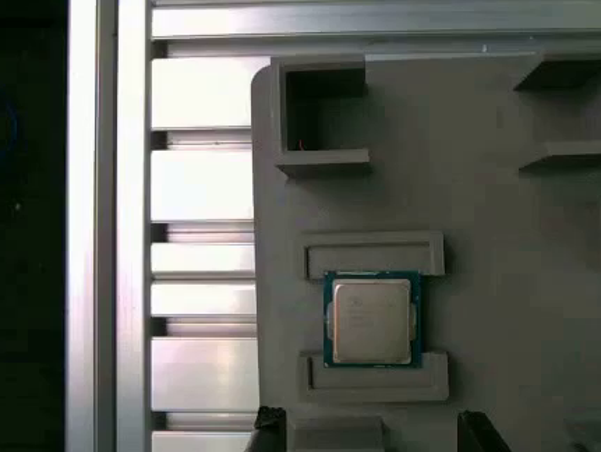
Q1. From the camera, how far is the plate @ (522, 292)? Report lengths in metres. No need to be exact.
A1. roughly 0.20 metres

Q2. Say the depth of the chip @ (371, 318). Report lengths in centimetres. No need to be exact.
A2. roughly 21 centimetres

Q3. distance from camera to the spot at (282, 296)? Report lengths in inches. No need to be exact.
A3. roughly 8 inches

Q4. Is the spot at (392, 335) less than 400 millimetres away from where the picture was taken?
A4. yes

